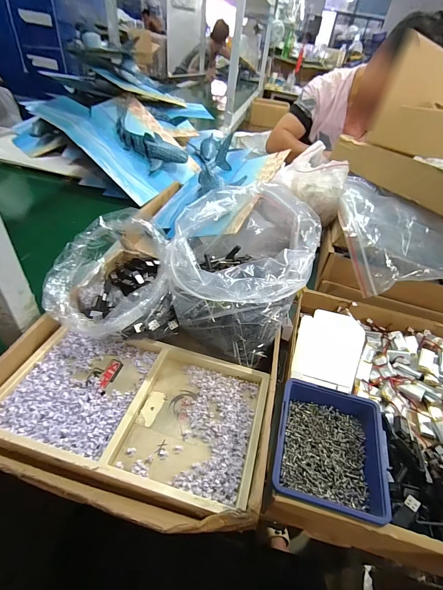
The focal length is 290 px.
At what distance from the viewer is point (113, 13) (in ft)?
5.489

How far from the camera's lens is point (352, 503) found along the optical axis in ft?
0.965

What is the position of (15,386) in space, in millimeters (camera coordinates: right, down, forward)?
(-264, 120, 369)

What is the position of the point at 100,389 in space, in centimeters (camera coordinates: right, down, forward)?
(-16.5, 13.2, 39.5)

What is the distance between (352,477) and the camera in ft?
1.046

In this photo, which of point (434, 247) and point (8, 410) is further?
point (434, 247)

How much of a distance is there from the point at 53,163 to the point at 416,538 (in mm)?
1291

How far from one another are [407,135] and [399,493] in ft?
2.696

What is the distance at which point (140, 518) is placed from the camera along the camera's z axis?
27.3 centimetres

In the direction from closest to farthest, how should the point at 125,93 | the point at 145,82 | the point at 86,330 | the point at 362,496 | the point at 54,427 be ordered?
the point at 362,496, the point at 54,427, the point at 86,330, the point at 125,93, the point at 145,82

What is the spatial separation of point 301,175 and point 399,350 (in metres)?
0.399

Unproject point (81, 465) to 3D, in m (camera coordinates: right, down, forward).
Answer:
(-0.150, 0.184, 0.300)

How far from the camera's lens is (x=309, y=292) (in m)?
0.552

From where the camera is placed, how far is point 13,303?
0.382 metres

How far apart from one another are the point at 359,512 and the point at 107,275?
51.1 cm

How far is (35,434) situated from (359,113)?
1465mm

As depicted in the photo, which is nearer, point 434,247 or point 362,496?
point 362,496

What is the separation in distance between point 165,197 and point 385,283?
595 millimetres

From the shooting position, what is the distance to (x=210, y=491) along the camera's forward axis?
0.311m

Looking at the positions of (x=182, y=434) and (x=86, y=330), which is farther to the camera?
(x=86, y=330)

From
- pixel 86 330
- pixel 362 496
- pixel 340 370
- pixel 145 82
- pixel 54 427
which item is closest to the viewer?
pixel 362 496

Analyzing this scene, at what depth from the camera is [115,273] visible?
563mm

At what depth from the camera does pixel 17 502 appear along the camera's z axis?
465mm
